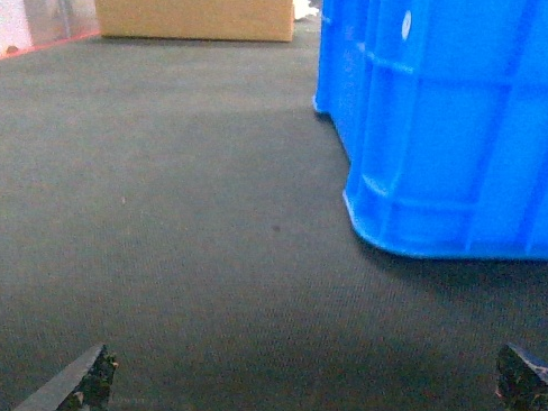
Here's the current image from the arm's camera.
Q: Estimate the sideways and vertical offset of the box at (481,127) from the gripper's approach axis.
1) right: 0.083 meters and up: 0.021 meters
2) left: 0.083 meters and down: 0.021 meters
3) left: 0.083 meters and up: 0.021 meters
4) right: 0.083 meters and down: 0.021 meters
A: 1) right: 0.083 meters and up: 0.021 meters
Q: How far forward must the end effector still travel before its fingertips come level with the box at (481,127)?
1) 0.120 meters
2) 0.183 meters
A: 1) 0.120 meters
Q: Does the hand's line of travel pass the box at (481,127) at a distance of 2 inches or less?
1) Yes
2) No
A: 2) No
